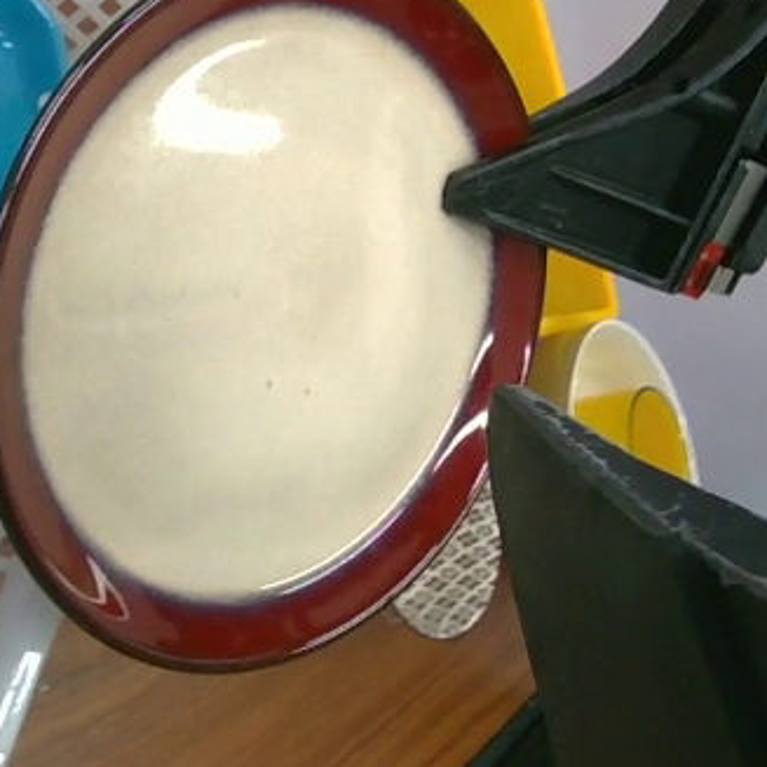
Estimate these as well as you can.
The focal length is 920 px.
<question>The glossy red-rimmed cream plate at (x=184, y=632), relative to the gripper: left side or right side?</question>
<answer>left</answer>
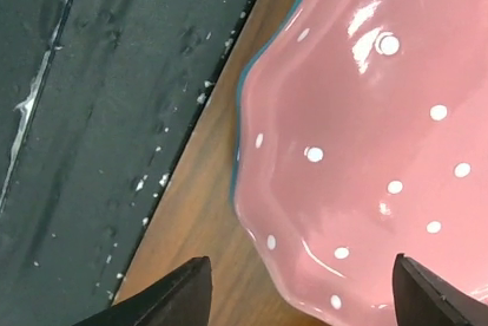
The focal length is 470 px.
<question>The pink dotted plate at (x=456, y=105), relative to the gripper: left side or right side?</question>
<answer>right</answer>
